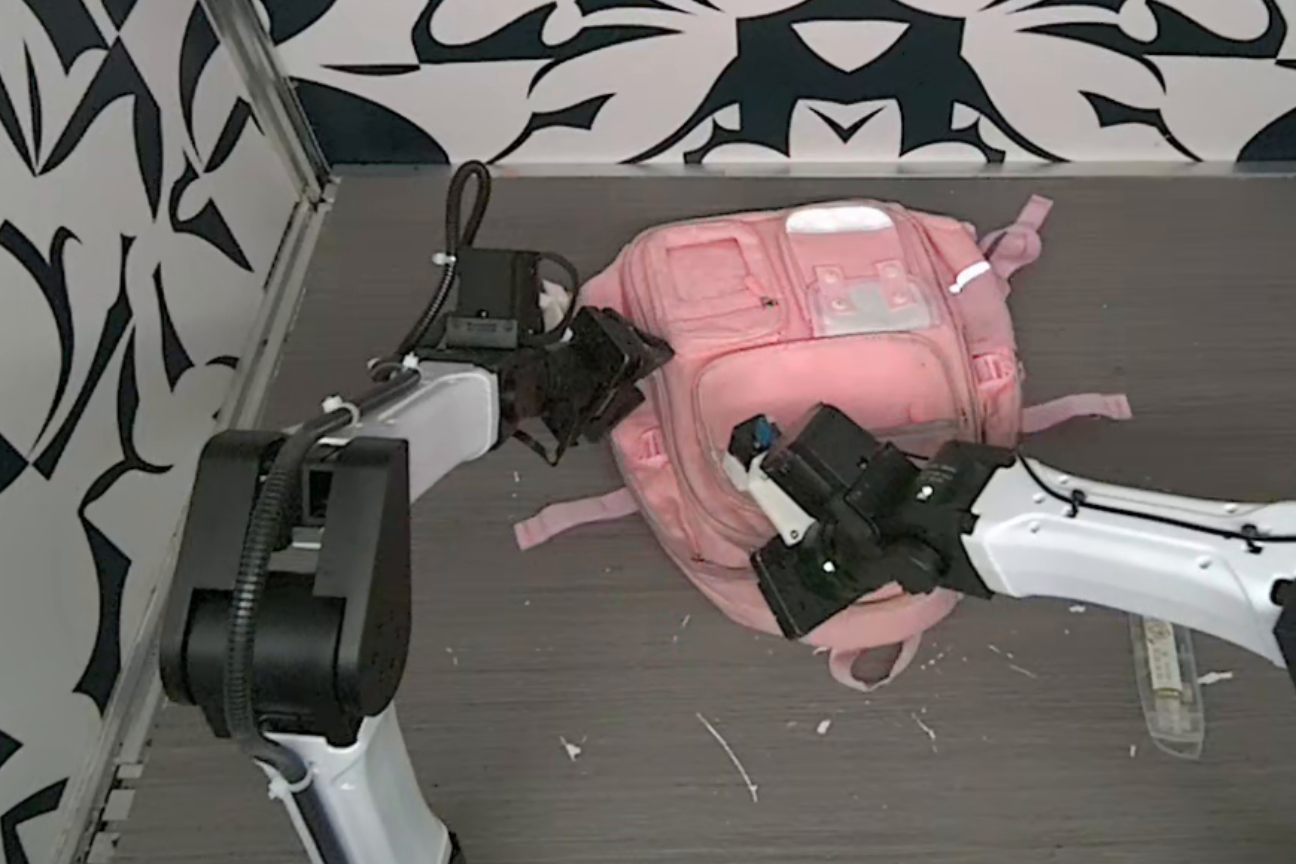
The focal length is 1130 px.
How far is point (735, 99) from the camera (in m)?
1.229
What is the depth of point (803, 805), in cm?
83.1
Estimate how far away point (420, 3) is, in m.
1.120
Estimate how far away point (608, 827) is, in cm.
82.0
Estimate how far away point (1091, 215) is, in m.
1.226
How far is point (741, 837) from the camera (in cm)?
81.6
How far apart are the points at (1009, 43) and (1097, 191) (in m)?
0.200
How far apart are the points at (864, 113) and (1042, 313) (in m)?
0.295
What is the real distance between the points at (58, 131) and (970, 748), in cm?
84.3
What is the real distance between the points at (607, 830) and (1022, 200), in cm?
73.1
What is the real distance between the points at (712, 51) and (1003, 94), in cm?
31.6
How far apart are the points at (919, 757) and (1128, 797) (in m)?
0.155
